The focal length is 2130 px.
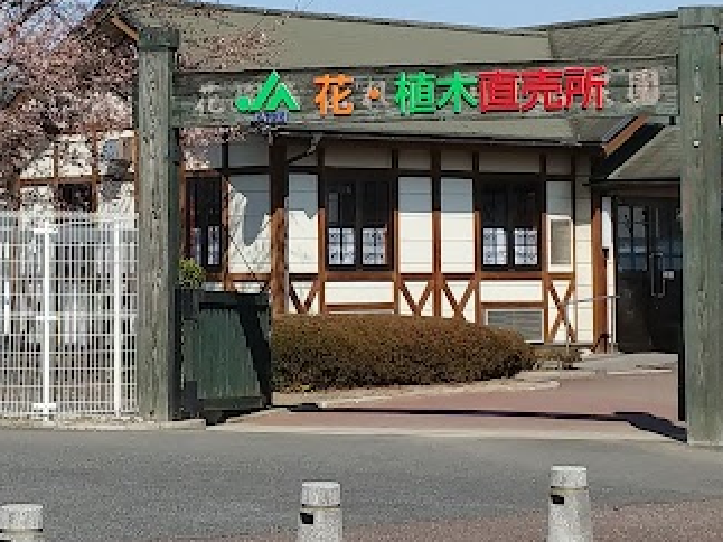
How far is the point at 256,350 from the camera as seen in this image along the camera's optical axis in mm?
23640

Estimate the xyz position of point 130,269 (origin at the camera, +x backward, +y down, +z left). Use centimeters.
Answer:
(-2168, -1, 235)

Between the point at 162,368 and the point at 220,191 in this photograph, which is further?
the point at 220,191

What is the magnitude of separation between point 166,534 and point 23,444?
5.75 metres

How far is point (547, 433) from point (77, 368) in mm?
4774

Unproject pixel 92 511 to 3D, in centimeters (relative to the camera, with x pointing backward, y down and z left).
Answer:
(-1534, 172, 193)

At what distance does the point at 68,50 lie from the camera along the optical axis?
24485 millimetres

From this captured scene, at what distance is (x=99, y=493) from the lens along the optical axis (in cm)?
1627

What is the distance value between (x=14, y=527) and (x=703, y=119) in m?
10.9

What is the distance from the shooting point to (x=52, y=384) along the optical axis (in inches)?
853

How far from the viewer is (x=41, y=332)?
2161 cm

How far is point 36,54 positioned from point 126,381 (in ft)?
14.5

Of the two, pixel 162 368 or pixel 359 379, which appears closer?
pixel 162 368

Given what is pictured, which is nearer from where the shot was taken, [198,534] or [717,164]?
[198,534]

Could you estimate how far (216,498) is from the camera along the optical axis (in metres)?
16.2

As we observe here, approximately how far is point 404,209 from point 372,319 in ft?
17.1

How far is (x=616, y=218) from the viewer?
36422 mm

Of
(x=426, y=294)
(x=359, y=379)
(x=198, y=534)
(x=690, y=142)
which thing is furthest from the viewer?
(x=426, y=294)

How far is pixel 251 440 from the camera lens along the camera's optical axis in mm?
20592

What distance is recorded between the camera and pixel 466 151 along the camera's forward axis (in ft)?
111

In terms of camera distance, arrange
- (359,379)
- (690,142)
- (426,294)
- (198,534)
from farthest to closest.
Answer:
(426,294)
(359,379)
(690,142)
(198,534)

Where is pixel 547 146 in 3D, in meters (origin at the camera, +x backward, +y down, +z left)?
(-34.44, -2.00, -2.98)

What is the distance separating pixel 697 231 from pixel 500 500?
17.2 feet
